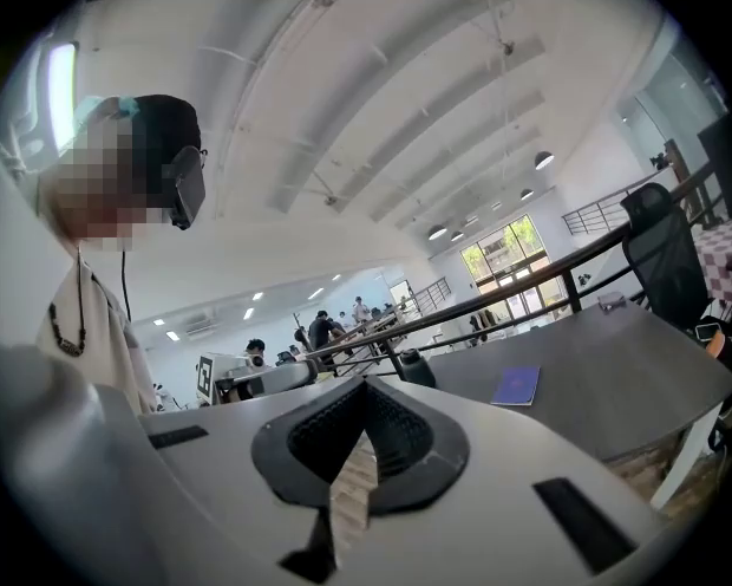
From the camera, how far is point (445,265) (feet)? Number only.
23.4
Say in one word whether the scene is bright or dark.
Bright
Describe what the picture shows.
A fisheye view past a dark gripper shows a person wearing a headset on the left, a dark table with a blue notebook on the right, and other people working beyond a railing in a large white room.
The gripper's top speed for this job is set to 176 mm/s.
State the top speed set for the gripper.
176 mm/s
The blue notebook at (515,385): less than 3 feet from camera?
yes
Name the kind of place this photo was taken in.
An open indoor workspace
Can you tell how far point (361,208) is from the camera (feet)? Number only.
15.2
